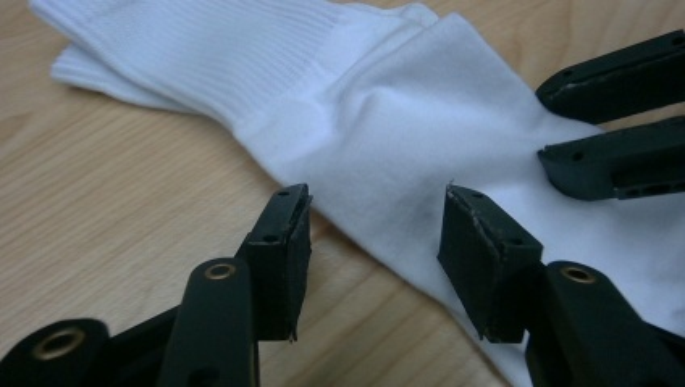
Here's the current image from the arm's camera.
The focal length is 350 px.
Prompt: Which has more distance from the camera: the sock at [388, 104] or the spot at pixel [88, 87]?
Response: the spot at pixel [88, 87]

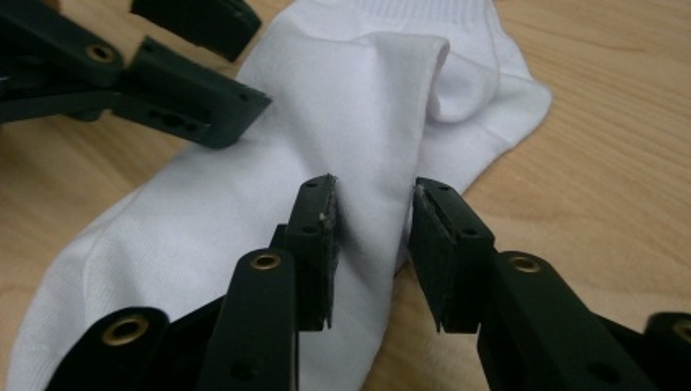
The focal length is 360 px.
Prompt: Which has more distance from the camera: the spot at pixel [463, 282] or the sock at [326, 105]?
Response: the sock at [326, 105]

